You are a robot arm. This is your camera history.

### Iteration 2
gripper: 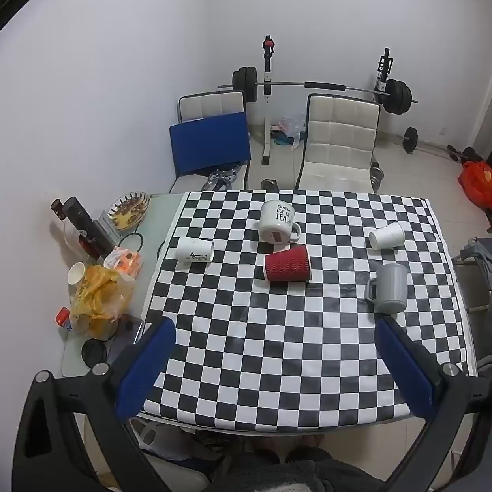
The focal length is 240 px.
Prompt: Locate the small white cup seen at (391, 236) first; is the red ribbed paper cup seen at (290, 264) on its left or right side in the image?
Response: left


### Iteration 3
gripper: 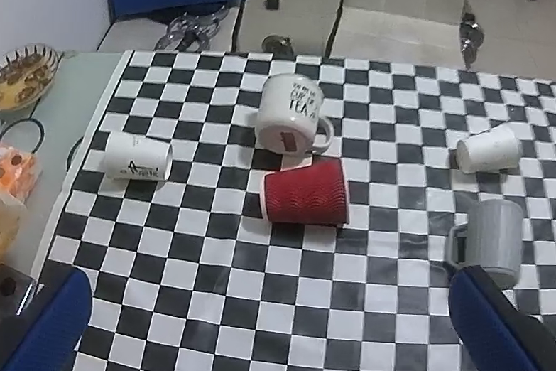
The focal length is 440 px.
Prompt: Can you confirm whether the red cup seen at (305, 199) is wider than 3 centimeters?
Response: yes

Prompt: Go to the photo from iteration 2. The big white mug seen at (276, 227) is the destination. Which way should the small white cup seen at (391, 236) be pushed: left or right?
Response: left

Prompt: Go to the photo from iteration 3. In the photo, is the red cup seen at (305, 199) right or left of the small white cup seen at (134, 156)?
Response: right

